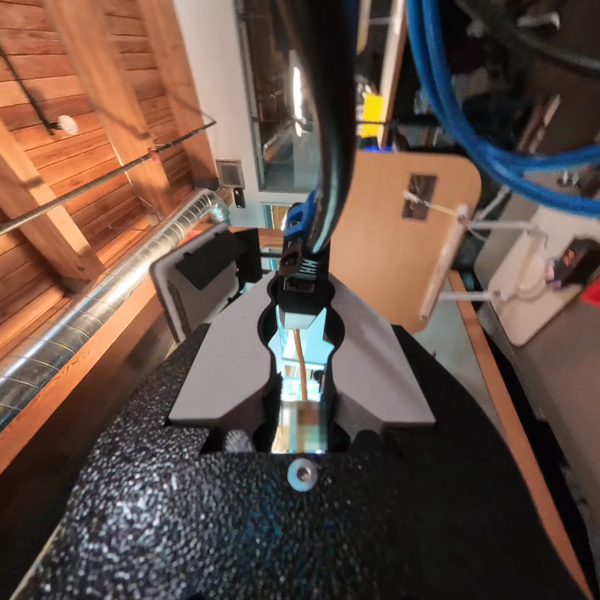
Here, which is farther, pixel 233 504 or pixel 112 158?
pixel 112 158

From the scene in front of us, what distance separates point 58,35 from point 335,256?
3.220 metres

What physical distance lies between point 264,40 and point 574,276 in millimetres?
4001

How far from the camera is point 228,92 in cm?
317.8

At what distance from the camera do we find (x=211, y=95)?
10.602 ft

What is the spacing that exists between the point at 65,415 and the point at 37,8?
303.7 centimetres

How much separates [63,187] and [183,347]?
3.071 m

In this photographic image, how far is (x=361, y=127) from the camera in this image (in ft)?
5.248

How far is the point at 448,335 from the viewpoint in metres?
0.596

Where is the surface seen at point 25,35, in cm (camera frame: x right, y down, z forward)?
(-198.9, -191.9, 182.4)

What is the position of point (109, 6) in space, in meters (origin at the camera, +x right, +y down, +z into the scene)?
(-1.823, -2.807, 2.410)

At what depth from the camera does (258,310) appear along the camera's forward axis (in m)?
0.102

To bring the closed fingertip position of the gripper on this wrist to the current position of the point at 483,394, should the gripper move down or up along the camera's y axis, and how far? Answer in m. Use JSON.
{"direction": "down", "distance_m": 0.180}

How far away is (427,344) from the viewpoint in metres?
0.721

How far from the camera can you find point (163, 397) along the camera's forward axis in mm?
68

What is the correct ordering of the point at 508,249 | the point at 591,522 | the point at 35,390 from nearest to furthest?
the point at 591,522 → the point at 508,249 → the point at 35,390

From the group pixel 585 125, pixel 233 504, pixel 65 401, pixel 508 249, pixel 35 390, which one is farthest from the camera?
pixel 65 401

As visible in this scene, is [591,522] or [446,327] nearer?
[591,522]

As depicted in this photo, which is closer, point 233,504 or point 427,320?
point 233,504

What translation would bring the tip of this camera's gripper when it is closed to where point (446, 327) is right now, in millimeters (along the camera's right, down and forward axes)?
(356, 82, 460)

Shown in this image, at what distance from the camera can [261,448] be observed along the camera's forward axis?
7.27 inches

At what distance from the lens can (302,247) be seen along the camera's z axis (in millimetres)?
100

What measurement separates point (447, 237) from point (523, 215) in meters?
0.221

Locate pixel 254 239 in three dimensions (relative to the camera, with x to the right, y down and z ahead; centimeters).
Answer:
(-12.5, -16.7, 69.4)

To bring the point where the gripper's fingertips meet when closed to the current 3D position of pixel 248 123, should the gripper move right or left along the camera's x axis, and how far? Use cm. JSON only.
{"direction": "left", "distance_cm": 68.8}

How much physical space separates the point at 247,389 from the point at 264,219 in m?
4.508

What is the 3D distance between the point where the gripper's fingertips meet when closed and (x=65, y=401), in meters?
2.529
